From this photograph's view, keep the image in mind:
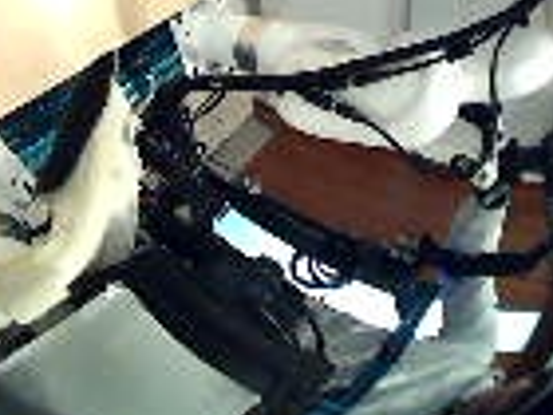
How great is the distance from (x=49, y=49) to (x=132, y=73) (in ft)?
0.578

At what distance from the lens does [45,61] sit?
0.273m

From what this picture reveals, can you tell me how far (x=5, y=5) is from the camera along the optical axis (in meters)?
0.194

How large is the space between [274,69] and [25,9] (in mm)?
332

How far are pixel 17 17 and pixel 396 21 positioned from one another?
51.57 inches

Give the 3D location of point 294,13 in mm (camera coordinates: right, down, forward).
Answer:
(123, -900, 1302)

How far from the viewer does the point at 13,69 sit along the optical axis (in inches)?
9.94

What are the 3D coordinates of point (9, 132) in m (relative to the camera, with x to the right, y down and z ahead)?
(-0.362, -0.044, 0.343)

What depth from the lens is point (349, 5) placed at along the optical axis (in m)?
1.119

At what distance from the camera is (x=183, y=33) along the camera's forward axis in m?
0.438

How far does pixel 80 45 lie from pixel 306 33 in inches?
12.00

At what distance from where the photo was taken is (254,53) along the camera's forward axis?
1.318ft

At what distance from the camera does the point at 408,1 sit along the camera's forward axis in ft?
3.231

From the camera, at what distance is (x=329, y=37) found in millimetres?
359

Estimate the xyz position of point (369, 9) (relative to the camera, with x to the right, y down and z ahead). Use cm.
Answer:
(43.5, -74.4, 109.7)

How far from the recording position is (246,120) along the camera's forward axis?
2024 mm
